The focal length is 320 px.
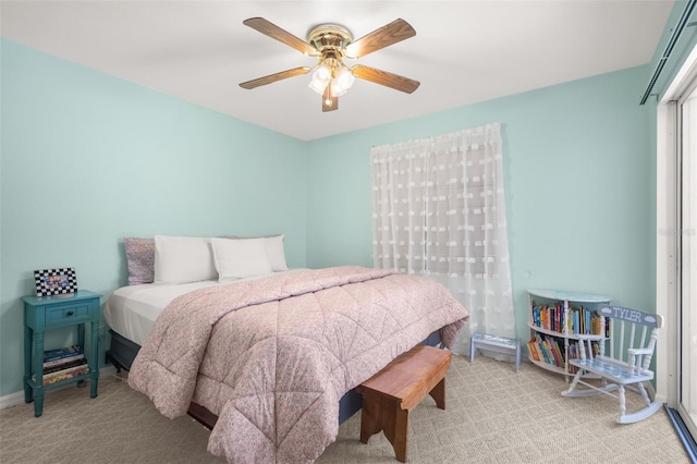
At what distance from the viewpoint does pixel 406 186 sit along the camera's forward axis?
3600 mm

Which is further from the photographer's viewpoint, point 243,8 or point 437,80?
point 437,80

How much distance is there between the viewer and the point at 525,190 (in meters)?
2.99

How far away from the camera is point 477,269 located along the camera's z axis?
318 centimetres

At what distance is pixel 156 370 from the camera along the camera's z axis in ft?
5.47

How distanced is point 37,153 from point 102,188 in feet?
1.47

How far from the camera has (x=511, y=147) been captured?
3.05 metres

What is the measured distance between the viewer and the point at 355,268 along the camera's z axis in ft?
9.84

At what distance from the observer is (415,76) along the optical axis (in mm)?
2695

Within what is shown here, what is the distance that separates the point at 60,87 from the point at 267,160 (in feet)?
6.52

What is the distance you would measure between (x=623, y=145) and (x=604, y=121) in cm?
25

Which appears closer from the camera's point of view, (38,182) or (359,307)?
(359,307)

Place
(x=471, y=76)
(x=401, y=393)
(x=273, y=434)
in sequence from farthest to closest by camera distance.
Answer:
(x=471, y=76) → (x=401, y=393) → (x=273, y=434)

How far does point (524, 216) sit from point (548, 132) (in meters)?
0.78

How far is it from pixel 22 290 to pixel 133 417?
1.22 metres

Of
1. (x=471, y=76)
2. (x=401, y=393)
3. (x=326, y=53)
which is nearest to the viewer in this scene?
(x=401, y=393)

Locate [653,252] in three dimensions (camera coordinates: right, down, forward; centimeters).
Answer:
(234, 15, 242)

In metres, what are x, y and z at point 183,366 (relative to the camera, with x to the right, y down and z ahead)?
(-0.81, 0.66, 1.55)

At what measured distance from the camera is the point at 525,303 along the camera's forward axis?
2994mm

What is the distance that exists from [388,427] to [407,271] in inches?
80.2

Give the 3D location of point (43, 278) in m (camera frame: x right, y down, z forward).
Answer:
(-2.16, 0.33, 2.24)

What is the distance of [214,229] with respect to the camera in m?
3.44

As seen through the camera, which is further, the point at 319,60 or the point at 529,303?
the point at 529,303
